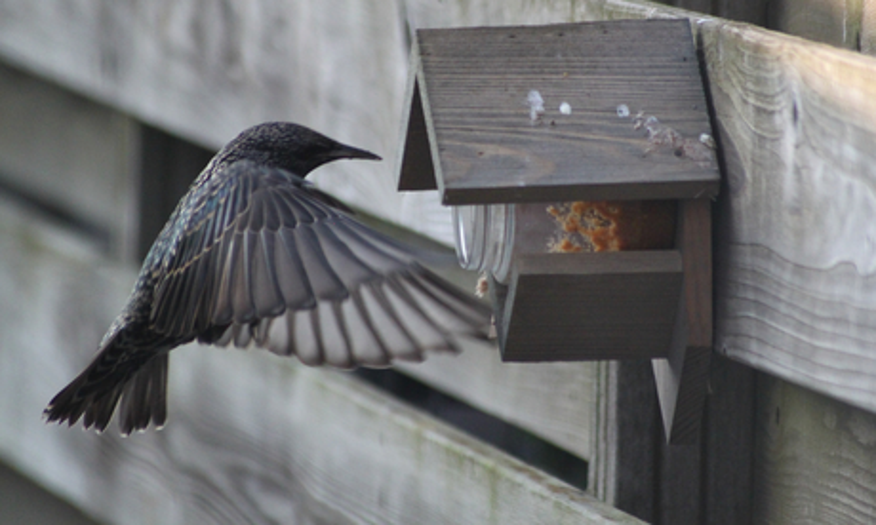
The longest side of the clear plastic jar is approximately 11.5 centimetres.
